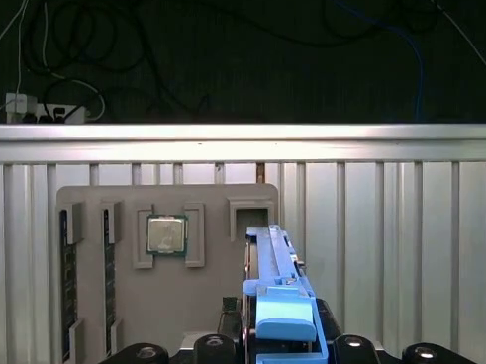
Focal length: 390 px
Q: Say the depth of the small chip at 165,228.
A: ~35.5 cm
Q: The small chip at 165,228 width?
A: ~3.4 cm
